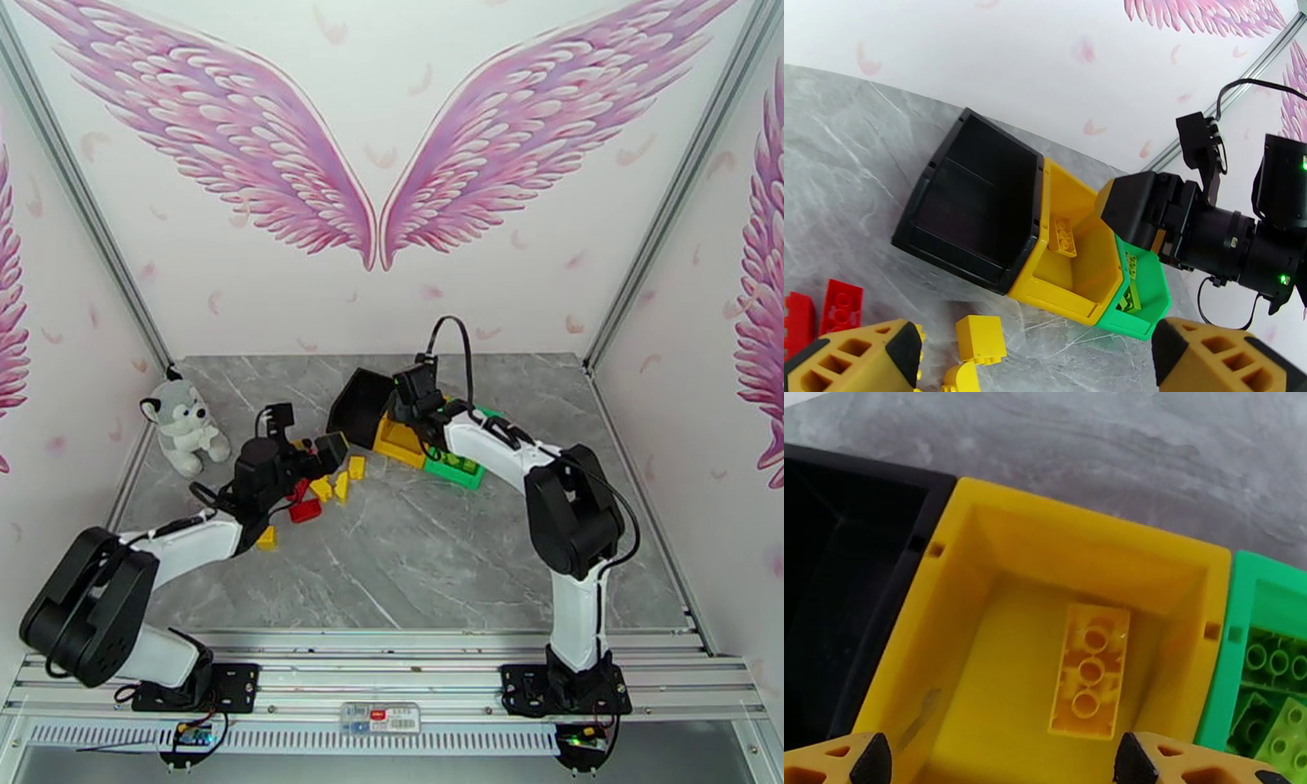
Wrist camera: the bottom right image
### How much further along its pointing direction must the tool tip go to reach the level of the adjoining green bin located at [1296, 581]?
(1) 0.3 inches
(2) 2.1 inches
(3) 1.1 inches
(4) 0.5 inches
2

### How much further along its pointing direction must the tool tip go to reach the level of the yellow bin located at [1085, 524]?
(1) 3.5 inches
(2) 1.9 inches
1

### Is the adjoining green bin located at [1296, 581] positioned to the left or right of the gripper in this frame?
(1) right
(2) left
1

### how far left right up down to get on the yellow bin located at [1085, 524]
(1) 1.3 inches left, 0.9 inches down
(2) 1.3 inches right, 0.9 inches down
(3) 1.3 inches left, 0.9 inches up
(4) 1.3 inches right, 0.9 inches up
4

### camera image wise should i go up or down to be aiming at the adjoining green bin located at [1296, 581]
(1) down
(2) up
2

